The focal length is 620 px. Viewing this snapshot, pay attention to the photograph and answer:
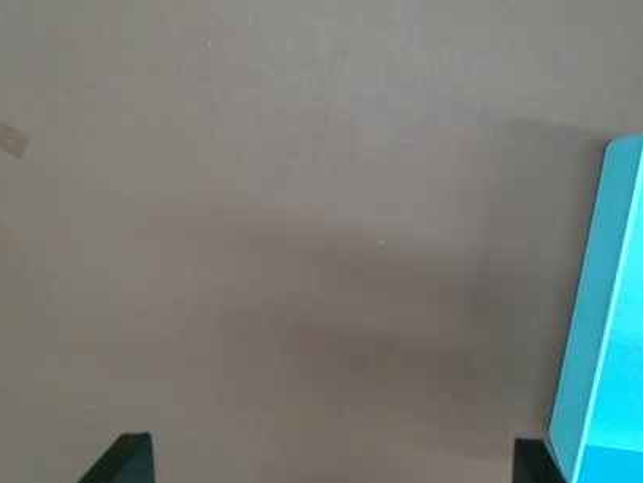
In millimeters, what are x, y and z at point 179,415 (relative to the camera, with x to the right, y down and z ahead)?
(-139, 172, 624)

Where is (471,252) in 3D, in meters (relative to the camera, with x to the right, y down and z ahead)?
(0.142, 0.010, 0.570)

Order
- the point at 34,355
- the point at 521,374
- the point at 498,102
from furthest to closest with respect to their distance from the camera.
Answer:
the point at 34,355, the point at 521,374, the point at 498,102

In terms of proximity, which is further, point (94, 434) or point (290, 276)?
point (94, 434)

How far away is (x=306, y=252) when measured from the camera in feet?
1.92

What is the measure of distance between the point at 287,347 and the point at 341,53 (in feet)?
0.93

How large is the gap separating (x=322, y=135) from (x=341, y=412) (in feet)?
0.89

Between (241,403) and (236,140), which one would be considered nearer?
(236,140)

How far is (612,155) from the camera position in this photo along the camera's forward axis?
0.52 metres

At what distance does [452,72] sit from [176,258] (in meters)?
0.31

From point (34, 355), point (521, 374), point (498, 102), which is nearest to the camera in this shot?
point (498, 102)

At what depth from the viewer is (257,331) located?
60.2 cm

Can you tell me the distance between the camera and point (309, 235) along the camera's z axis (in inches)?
22.89

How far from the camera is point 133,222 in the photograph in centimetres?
59.4

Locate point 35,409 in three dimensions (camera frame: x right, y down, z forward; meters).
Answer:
(-0.282, 0.166, 0.636)

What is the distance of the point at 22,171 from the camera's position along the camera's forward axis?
595mm

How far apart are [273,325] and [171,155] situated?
185mm

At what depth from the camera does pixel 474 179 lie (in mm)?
559

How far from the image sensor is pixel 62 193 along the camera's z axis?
0.60 meters

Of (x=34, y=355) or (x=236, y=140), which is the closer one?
(x=236, y=140)

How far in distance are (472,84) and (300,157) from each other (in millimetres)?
171

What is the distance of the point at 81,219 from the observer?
59.8 centimetres

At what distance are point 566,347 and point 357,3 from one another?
378 mm
